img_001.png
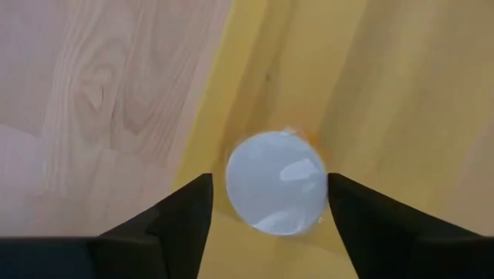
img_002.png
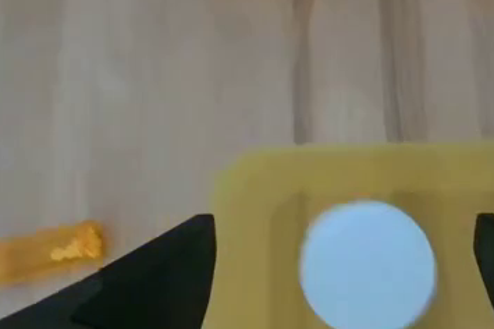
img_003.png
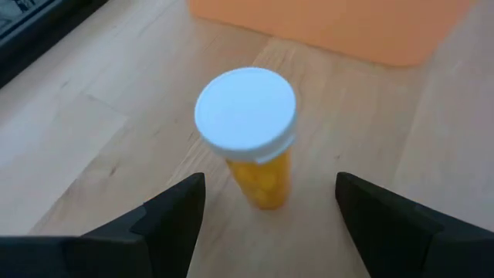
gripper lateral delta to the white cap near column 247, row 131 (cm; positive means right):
-1.0
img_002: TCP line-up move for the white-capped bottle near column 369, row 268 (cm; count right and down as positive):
1.0, 3.0
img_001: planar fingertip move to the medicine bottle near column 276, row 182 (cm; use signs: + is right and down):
0.0, -0.7
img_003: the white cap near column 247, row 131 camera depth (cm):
5.9
